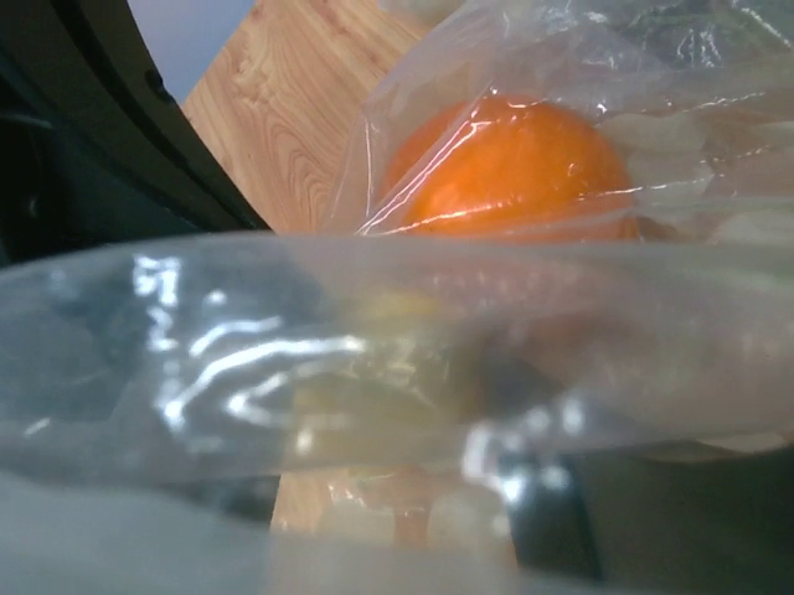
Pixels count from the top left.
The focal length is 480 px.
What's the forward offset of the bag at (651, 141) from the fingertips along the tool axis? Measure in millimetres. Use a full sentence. The bag at (651, 141) lies ahead of the gripper tips, along the gripper axis, by 73 mm.
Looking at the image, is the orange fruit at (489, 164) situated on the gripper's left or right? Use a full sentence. In the photo, the orange fruit at (489, 164) is found to the right of the gripper.
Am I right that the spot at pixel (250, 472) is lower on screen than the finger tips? Yes.
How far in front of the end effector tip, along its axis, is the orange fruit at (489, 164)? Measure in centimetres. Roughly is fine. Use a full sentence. The approach-axis offset between the TCP and the orange fruit at (489, 164) is 3 cm.
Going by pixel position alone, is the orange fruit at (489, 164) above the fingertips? Yes.
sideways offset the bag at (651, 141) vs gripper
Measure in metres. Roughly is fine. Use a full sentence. The lateral offset of the bag at (651, 141) from the gripper fingertips is 0.10 m to the right.
